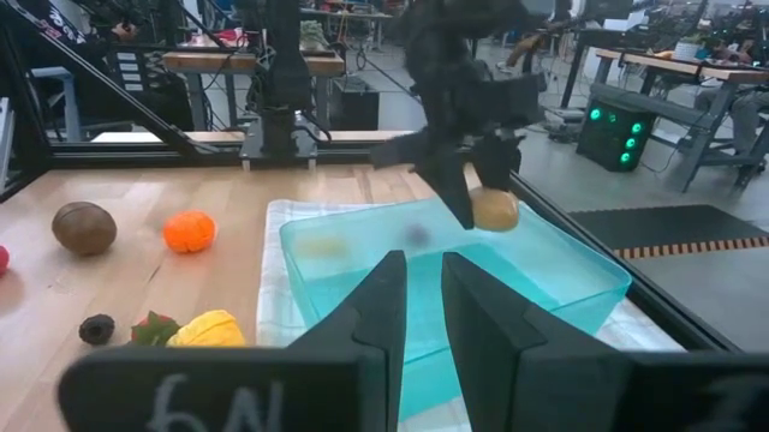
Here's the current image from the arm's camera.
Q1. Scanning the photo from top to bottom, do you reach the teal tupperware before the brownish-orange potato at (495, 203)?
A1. no

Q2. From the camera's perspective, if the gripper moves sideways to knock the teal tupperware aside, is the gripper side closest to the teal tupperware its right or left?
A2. right

